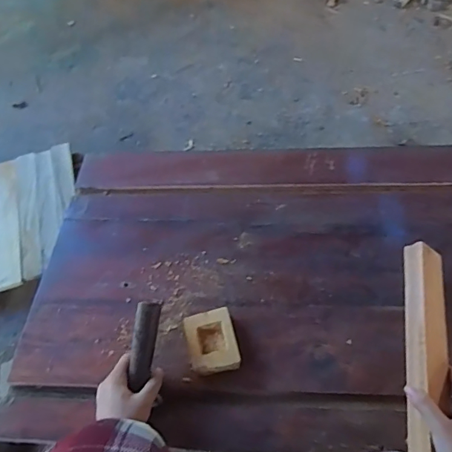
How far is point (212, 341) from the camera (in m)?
0.61
